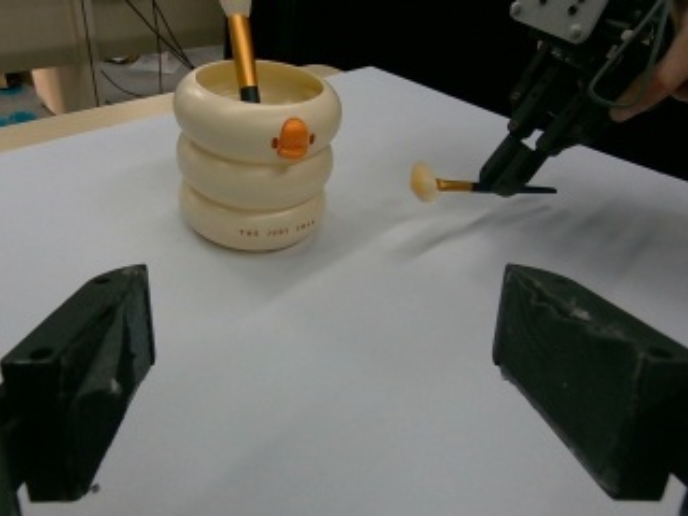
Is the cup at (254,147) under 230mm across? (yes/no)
yes
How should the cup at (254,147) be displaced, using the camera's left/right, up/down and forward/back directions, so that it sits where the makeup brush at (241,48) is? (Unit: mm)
11mm left, 74mm up, 43mm forward
